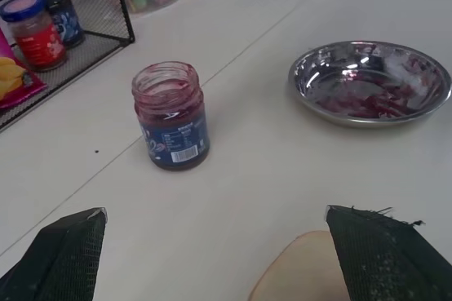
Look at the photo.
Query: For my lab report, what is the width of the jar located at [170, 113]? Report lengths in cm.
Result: 5.3 centimeters
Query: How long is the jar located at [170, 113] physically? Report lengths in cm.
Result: 9.2 centimeters
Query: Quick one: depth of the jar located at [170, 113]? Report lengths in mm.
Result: 247 millimeters
